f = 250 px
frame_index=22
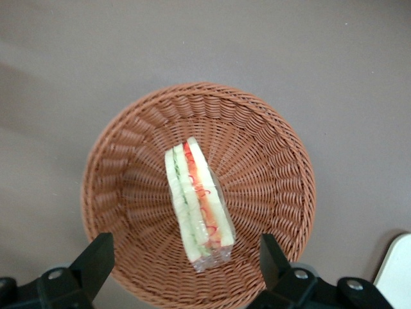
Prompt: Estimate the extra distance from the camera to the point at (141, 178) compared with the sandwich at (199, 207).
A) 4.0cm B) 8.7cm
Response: B

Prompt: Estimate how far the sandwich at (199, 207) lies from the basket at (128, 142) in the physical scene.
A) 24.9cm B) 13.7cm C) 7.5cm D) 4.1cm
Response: B

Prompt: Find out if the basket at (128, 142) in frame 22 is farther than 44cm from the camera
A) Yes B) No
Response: B

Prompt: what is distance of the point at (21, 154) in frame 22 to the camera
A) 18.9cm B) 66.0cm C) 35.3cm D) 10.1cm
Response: C

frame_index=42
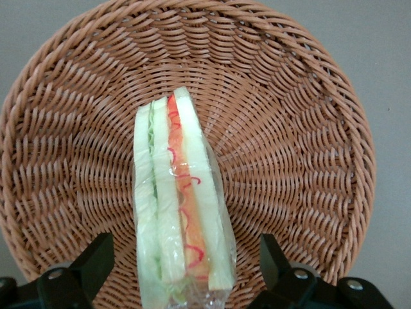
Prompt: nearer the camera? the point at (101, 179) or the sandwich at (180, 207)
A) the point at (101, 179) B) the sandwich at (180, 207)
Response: B

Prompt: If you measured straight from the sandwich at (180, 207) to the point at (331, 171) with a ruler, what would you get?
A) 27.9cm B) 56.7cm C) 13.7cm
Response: C

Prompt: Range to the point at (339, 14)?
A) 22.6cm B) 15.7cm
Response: A

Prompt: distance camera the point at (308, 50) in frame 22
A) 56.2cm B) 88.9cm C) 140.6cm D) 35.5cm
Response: D

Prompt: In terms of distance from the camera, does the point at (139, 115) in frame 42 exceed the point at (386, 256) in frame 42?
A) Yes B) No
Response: B

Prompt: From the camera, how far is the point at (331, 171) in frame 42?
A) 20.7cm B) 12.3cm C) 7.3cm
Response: A

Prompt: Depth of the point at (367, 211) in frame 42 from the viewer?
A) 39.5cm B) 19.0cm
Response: B

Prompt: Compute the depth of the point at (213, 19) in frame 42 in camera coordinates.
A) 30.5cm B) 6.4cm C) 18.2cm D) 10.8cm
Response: C

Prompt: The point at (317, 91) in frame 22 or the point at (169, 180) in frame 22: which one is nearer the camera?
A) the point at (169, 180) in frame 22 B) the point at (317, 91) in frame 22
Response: A

